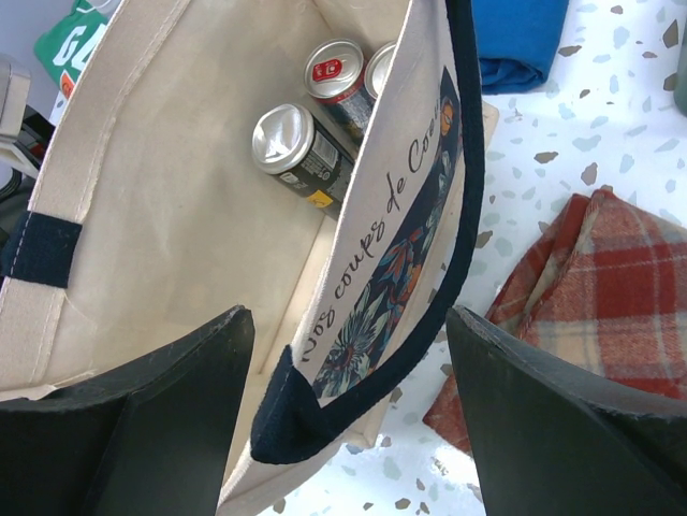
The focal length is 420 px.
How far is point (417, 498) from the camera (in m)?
0.36
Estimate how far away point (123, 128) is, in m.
0.26
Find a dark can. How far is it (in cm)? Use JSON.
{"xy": [296, 151], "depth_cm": 30.1}
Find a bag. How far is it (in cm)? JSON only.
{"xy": [156, 215], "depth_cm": 29.0}
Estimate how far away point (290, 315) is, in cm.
44.1
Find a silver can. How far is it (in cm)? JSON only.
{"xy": [378, 65], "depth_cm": 30.9}
